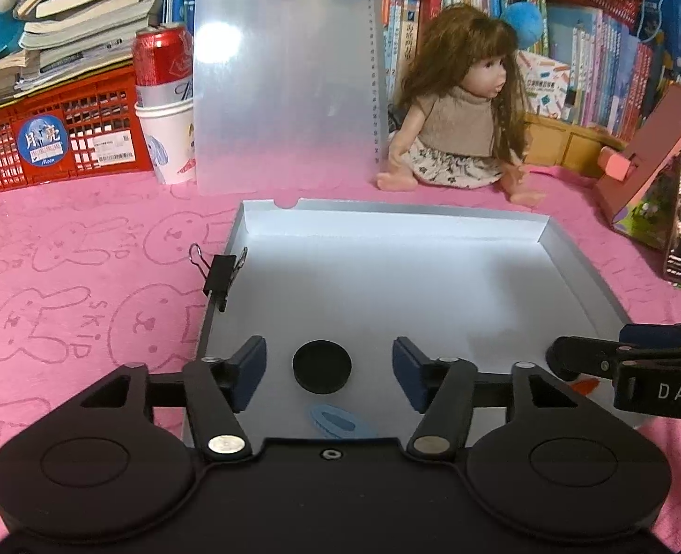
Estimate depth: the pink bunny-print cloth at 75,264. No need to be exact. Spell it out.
two hundred fifty-three millimetres
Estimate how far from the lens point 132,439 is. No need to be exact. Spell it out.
fifty-five millimetres
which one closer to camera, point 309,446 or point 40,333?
point 309,446
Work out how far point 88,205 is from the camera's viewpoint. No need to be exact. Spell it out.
three hundred twenty-six millimetres
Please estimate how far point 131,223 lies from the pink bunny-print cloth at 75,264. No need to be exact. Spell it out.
seventy-five millimetres
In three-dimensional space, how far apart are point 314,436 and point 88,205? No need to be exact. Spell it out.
three hundred sixty millimetres
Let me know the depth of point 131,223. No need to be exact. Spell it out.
three hundred five millimetres
